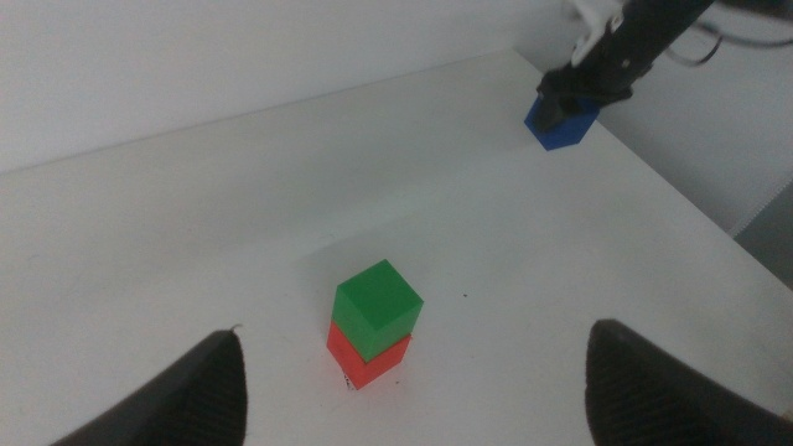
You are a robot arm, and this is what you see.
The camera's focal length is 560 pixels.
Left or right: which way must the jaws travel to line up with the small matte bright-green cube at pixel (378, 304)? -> Left.
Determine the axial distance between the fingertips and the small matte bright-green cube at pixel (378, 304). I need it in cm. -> Approximately 27.6 cm.
